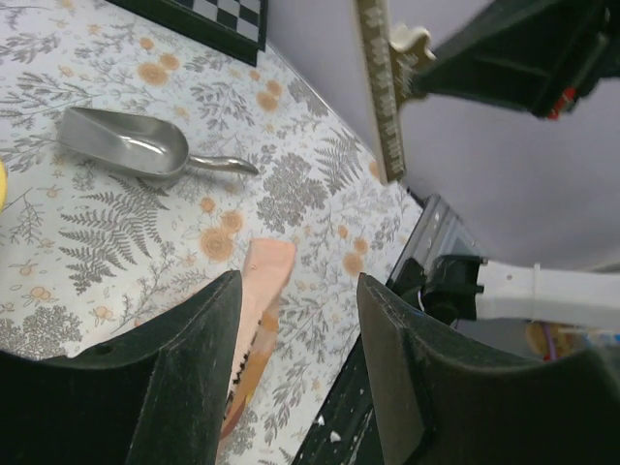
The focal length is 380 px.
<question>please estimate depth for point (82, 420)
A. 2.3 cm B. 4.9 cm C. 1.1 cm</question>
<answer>B</answer>
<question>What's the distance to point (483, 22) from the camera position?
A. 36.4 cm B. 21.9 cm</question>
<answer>B</answer>
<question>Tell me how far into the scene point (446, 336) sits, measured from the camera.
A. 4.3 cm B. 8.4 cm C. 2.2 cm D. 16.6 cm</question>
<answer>B</answer>
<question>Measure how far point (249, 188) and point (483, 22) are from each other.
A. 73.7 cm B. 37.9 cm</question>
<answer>B</answer>
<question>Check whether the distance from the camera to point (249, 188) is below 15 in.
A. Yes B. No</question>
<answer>B</answer>
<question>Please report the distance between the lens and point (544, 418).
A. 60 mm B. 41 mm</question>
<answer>B</answer>
